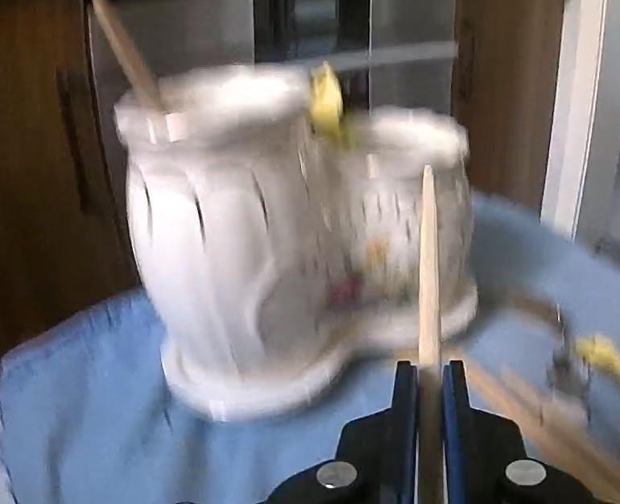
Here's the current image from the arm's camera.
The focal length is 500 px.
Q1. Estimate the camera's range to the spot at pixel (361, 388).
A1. about 10.0 inches

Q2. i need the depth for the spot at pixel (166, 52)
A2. about 19.6 inches

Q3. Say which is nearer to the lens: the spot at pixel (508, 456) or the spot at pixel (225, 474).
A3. the spot at pixel (508, 456)

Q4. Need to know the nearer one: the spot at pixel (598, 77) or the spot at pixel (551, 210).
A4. the spot at pixel (598, 77)

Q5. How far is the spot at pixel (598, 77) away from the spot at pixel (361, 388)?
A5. about 42.3 inches

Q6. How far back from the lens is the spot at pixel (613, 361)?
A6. about 9.4 inches

